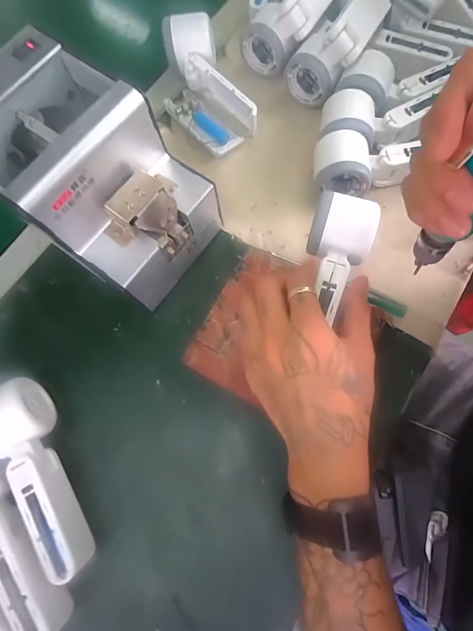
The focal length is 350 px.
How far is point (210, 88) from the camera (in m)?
0.374
